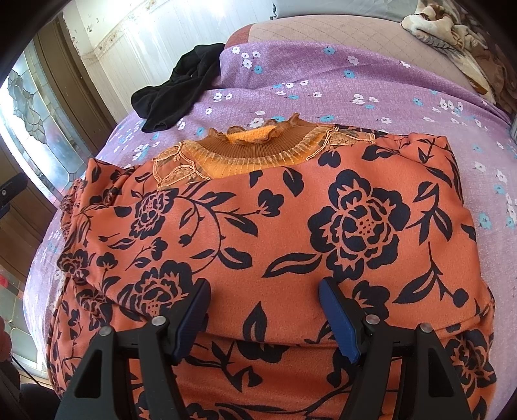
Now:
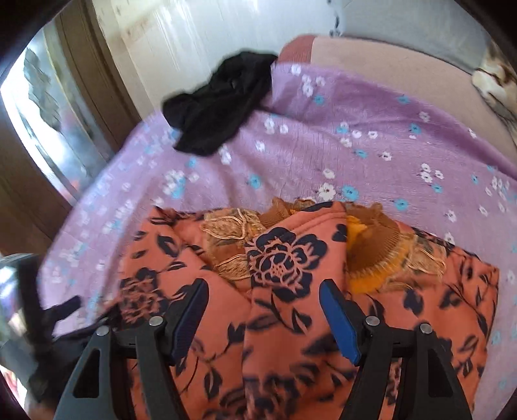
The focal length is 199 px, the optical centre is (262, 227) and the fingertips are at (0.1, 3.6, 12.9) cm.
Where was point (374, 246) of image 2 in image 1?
[289, 136]
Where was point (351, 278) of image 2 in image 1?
[266, 160]
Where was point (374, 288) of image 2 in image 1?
[291, 164]
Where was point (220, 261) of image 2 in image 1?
[163, 177]
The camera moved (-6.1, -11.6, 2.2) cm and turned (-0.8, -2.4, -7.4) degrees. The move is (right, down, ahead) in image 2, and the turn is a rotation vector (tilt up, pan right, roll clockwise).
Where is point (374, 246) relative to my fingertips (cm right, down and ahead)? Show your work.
In image 1: (289, 136)
Lens distortion: too large to triangulate
Estimated depth ≈ 17.4 cm
Right of the camera ≈ 11.2 cm
Down from the camera ≈ 1.9 cm
Offset = (right, down, depth) - fingertips = (11.2, 1.9, 17.4) - (0.1, 3.6, 12.9) = (11.1, -1.7, 4.5) cm
Would closing now pinch that exact spot? no
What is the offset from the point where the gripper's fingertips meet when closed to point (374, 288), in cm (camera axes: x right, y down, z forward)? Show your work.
In image 1: (291, 164)
Lens distortion: too large to triangulate
Estimated depth ≈ 16.0 cm
Right of the camera ≈ 10.7 cm
Down from the camera ≈ 5.9 cm
Offset = (right, down, depth) - fingertips = (10.7, 5.9, 16.0) - (0.1, 3.6, 12.9) = (10.6, 2.3, 3.1) cm
Would closing now pinch that exact spot? no
